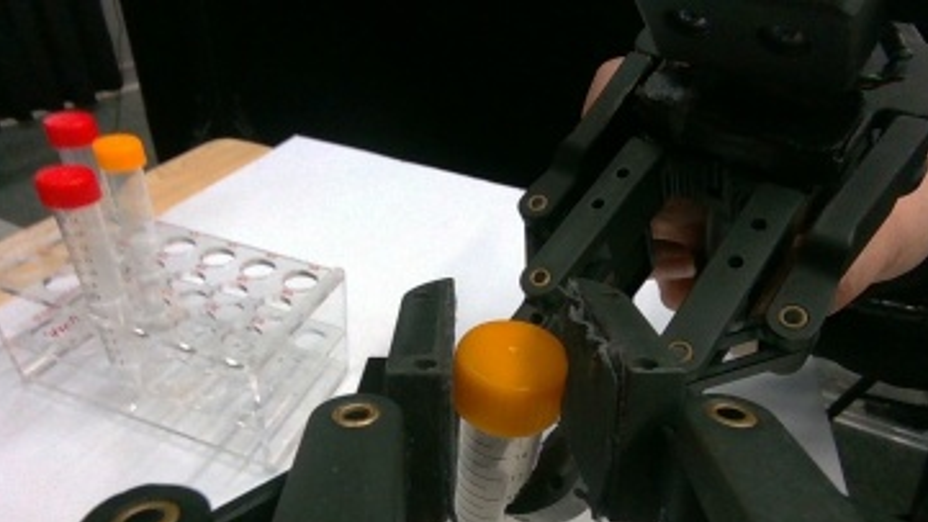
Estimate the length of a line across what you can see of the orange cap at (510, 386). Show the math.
Real size ≈ 1.9 cm
Edge pixels: (510, 322), (510, 435)
Apparent size = 435 - 322 = 113 px
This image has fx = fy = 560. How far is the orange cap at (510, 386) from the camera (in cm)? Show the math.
Distance = focal length × real size / apparent size = 560 × 1.9 / 113 = 9.4 cm
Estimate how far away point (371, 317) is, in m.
0.368
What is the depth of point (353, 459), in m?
0.062
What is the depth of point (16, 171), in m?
1.764
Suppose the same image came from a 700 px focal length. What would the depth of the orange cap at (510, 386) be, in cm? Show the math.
Distance = focal length × real size / apparent size = 700 × 1.9 / 113 = 11.8 cm
